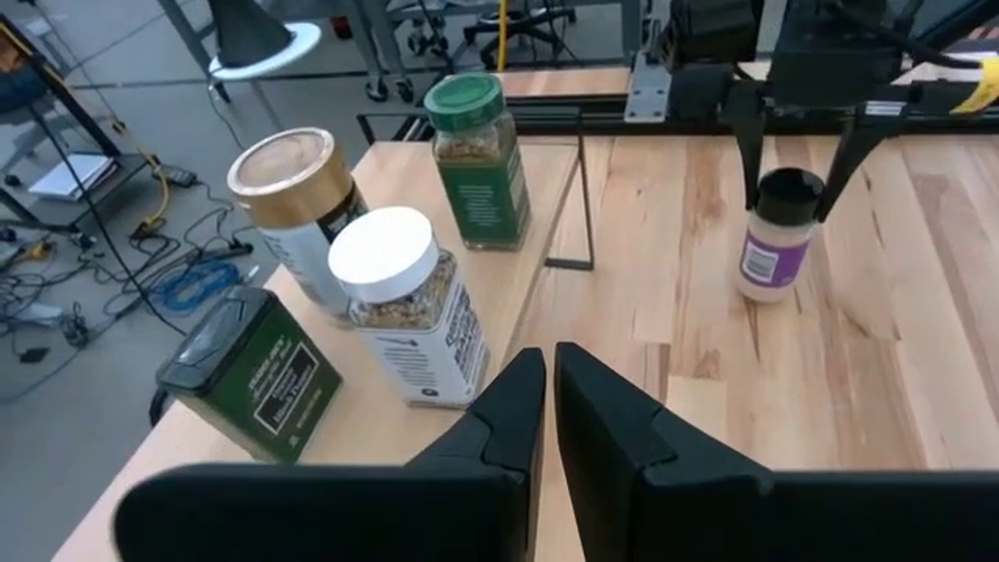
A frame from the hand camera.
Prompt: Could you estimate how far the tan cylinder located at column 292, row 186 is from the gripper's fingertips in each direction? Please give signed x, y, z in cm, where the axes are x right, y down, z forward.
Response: (-11.3, -6.8, 13.6)

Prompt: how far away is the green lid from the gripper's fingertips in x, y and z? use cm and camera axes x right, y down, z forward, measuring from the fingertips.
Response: (-3.2, -11.9, 16.6)

